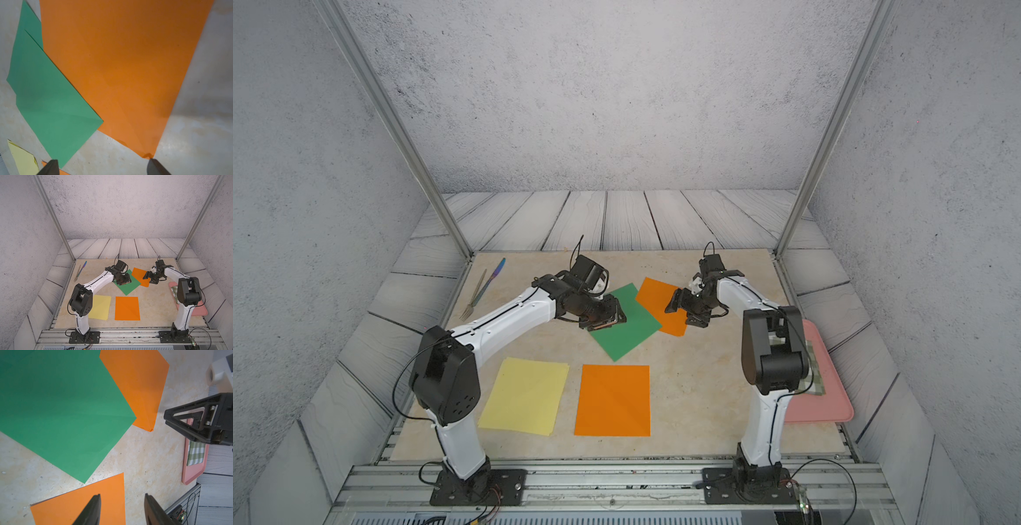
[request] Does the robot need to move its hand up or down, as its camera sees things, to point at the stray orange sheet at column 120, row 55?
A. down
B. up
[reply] B. up
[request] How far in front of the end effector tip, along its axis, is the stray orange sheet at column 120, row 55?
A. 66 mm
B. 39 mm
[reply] A. 66 mm
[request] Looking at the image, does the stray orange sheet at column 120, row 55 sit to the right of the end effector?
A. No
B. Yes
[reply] B. Yes
